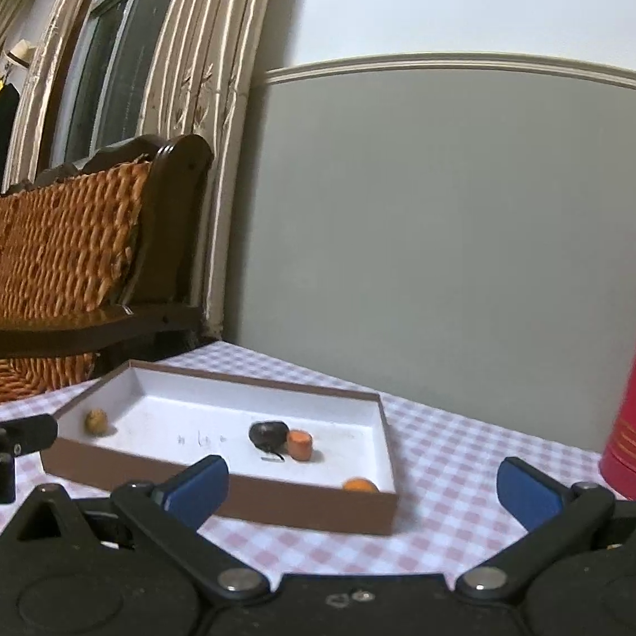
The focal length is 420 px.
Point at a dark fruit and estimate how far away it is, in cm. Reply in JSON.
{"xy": [266, 435], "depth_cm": 41.2}
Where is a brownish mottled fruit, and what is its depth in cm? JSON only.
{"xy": [95, 419], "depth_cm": 37.1}
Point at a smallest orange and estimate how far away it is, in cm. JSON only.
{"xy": [356, 485], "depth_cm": 32.8}
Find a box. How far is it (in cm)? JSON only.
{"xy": [170, 417], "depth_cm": 45.2}
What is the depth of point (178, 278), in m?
0.75
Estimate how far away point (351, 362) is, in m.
0.71
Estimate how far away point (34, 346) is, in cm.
44.9
